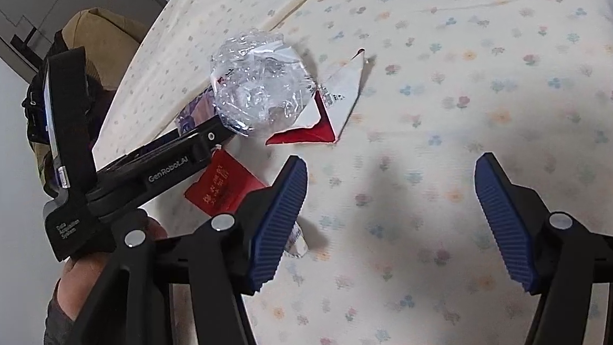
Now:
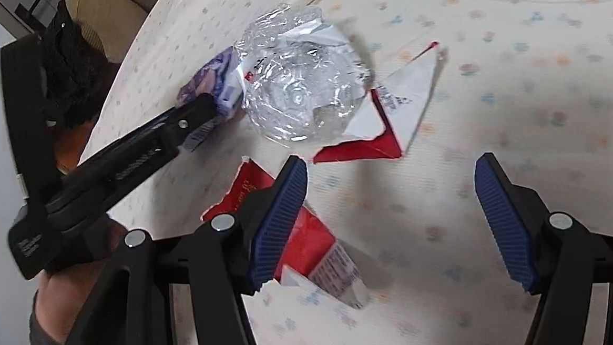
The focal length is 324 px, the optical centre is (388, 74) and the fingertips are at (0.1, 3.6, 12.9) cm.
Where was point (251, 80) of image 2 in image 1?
[222, 84]
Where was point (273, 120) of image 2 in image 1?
[236, 115]
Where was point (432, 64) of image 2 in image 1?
[361, 67]
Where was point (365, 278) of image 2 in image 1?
[310, 241]
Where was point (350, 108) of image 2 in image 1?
[298, 107]
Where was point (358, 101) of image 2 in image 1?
[305, 102]
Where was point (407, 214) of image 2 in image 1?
[341, 186]
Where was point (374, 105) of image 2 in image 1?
[315, 102]
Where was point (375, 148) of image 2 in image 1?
[314, 134]
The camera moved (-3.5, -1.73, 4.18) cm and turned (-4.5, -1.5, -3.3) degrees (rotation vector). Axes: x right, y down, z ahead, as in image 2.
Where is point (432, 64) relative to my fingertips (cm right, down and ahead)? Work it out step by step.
Match in image 1: (361, 67)
Lens distortion: small
With the camera's turn undone = (361, 67) rotated by (4.5, 1.5, 3.3) degrees = (371, 40)
Parallax in x = 371 - 432 = -61 px
Pixels from centre = 371 - 388 = -17 px
Depth = (focal length * move right - pixels from centre * move ahead) / parallax = (324 * (-3.5) - (-17) * 4.18) / (-61) = (-1134 - (-71.06)) / (-61) = -1062.94 / (-61) = 17.4 cm
Right of the camera = (x - centre x) * depth / focal length = (432 - 388) * 17.4 / 324 = 2.4 cm
Down from the camera = (y - centre y) * depth / focal length = (64 - 74) * 17.4 / 324 = -0.5 cm
From the fingertips = (right, down, depth) - fingertips = (2.4, -0.5, 17.4) - (0.1, 3.6, 12.9) = (2.3, -4.1, 4.5) cm
Between the fingers? no
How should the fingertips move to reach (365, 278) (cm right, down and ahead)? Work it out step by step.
Match in image 1: (310, 241)
Lens distortion: too large to triangulate
Estimated depth: about 13.3 cm
Right of the camera: about -1.1 cm
Down from the camera: about 9.8 cm
From the fingertips = (right, down, depth) - fingertips = (-1.1, 9.8, 13.3) - (0.1, 3.6, 12.9) = (-1.2, 6.2, 0.4) cm
Between the fingers? no
